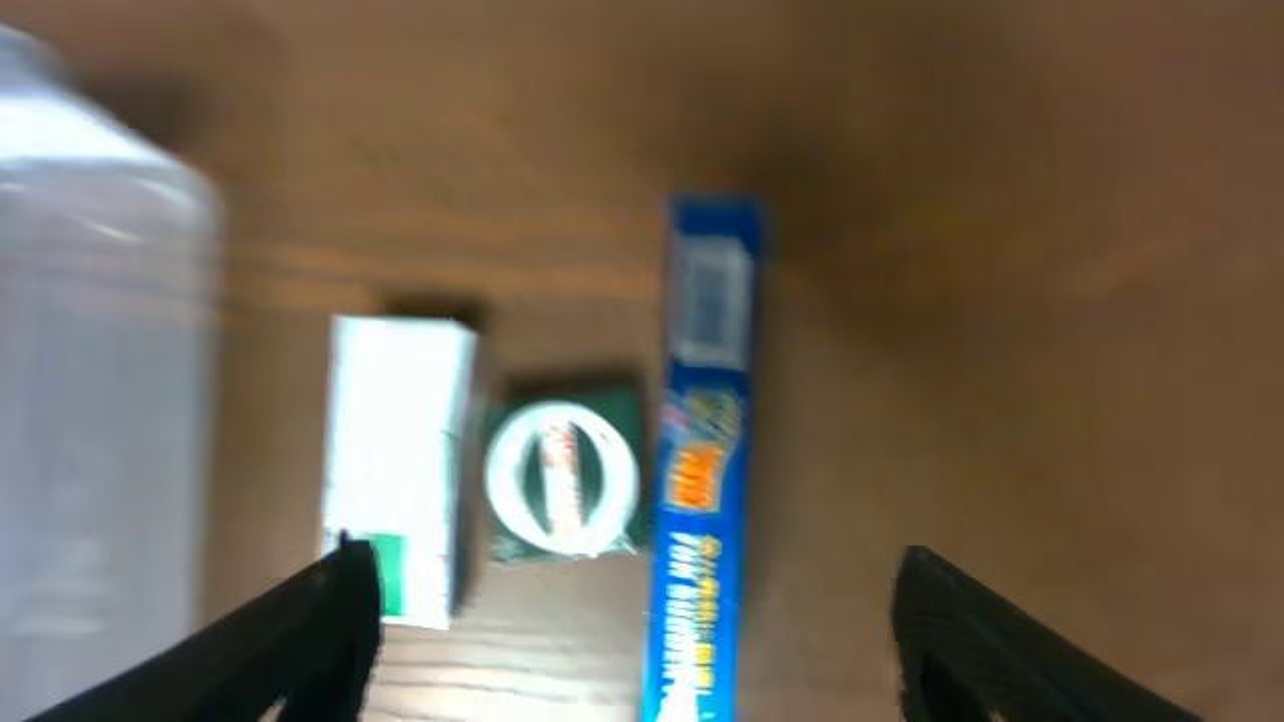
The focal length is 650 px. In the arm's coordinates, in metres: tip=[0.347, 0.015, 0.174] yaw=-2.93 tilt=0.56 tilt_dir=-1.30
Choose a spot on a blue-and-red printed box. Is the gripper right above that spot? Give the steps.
Blue-and-red printed box: pixel (719, 239)
Where the gripper would land: (648, 527)
Gap right in the image ≈ 0.019 m
Gap up in the image ≈ 0.079 m
Image right, in the arm's axes = (cos(yaw), sin(yaw)) = (cos(-2.93), sin(-2.93)) = (-0.978, -0.210)
Image up, in the arm's axes = (-sin(yaw), cos(yaw)) = (0.210, -0.978)
Move = gap right * image right + gap up * image up = 0.019 * (-0.978, -0.210) + 0.079 * (0.210, -0.978) = (-0.002, -0.081) m
Target = tip + move = (0.347, 0.015) + (-0.002, -0.081) = (0.345, -0.066) m
Length of the move = sqrt((-0.002)^2 + (-0.081)^2) = 0.081 m
Lined up (within 0.02 m)? 0.081 >= 0.02, so no
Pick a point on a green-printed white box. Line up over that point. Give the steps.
Green-printed white box: pixel (398, 357)
Where the gripper would land: (648, 527)
Gap right in the image ≈ -0.102 m
Gap up in the image ≈ 0.056 m
Image right, in the arm's axes = (cos(yaw), sin(yaw)) = (cos(-2.93), sin(-2.93)) = (-0.978, -0.210)
Image up, in the arm's axes = (-sin(yaw), cos(yaw)) = (0.210, -0.978)
Move = gap right * image right + gap up * image up = -0.102 * (-0.978, -0.210) + 0.056 * (0.210, -0.978) = (0.112, -0.033) m
Target = tip + move = (0.347, 0.015) + (0.112, -0.033) = (0.459, -0.018) m
Length of the move = sqrt(0.112^2 + (-0.033)^2) = 0.117 m
Lined up before the move (within 0.02 m)? 0.117 >= 0.02, so no
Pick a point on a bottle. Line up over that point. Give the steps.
Bottle: pixel (109, 211)
Where the gripper would land: (648, 527)
Gap right in the image ≈ -0.251 m
Gap up in the image ≈ 0.127 m
Image right, in the arm's axes = (cos(yaw), sin(yaw)) = (cos(-2.93), sin(-2.93)) = (-0.978, -0.210)
Image up, in the arm's axes = (-sin(yaw), cos(yaw)) = (0.210, -0.978)
Move = gap right * image right + gap up * image up = -0.251 * (-0.978, -0.210) + 0.127 * (0.210, -0.978) = (0.272, -0.071) m
Target = tip + move = (0.347, 0.015) + (0.272, -0.071) = (0.619, -0.056) m
Length of the move = sqrt(0.272^2 + (-0.071)^2) = 0.281 m
Lined up before the move (within 0.02 m)? 0.281 >= 0.02, so no
